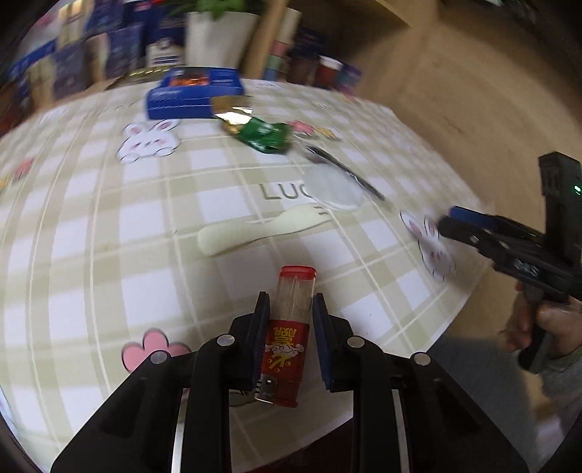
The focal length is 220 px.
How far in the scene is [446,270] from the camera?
8.28 inches

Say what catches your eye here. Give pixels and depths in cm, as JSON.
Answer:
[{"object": "crumpled green-and-gold foil wrapper", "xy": [258, 133], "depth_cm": 21.2}, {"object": "green-and-white checked cloth", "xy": [108, 225], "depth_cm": 12.6}, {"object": "pale cream plastic fork", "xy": [262, 229], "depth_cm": 16.5}, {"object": "red printed label", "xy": [288, 327], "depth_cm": 11.1}, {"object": "round translucent plastic lid", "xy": [335, 189], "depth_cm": 21.7}, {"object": "flat blue cardboard box", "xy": [194, 92], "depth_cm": 20.9}]

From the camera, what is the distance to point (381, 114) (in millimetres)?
534

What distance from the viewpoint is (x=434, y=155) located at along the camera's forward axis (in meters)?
0.491

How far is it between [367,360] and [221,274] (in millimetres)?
102

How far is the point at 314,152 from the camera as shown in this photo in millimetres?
240

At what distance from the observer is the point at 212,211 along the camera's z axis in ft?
0.532

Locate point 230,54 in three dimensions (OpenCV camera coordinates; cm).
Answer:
(-13.9, -44.1, 37.5)

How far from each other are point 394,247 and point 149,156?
10.04 inches

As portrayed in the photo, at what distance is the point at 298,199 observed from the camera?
198mm

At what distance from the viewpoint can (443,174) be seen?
41.4 centimetres

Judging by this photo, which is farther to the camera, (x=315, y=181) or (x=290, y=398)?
(x=315, y=181)

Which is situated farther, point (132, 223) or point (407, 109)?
point (407, 109)

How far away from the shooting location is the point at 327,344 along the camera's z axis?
0.075m

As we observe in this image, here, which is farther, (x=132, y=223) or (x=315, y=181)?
(x=315, y=181)

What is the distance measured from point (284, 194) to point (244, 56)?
0.510m

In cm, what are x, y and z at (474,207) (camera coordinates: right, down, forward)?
(43.2, -8.0, 38.5)

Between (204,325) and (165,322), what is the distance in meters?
0.023
